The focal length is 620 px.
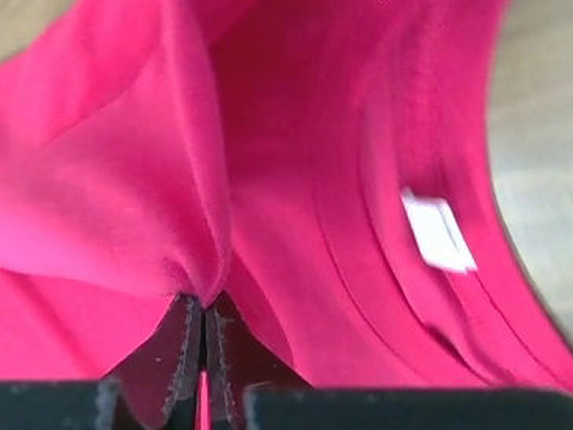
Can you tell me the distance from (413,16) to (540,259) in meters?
0.10

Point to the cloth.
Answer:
[171, 142]

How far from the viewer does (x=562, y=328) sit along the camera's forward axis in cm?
24.5

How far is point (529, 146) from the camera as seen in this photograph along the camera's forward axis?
0.22 metres

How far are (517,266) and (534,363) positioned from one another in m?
0.04

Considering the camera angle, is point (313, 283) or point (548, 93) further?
point (313, 283)

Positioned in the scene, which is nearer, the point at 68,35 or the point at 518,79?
the point at 518,79

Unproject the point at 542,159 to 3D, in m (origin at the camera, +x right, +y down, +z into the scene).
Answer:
(0.089, -0.020, 0.222)

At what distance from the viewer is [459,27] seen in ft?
0.70

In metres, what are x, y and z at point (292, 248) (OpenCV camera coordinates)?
(0.003, 0.013, 0.260)

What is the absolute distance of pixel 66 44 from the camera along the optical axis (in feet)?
0.85

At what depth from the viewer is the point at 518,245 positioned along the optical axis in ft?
0.77

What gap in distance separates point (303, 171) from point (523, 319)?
10.1 centimetres

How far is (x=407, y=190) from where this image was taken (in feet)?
0.78

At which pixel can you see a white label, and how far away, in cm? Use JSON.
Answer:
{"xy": [437, 229], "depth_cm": 23.9}

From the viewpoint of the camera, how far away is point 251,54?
235mm

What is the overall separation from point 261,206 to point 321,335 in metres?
0.06

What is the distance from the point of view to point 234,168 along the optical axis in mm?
250
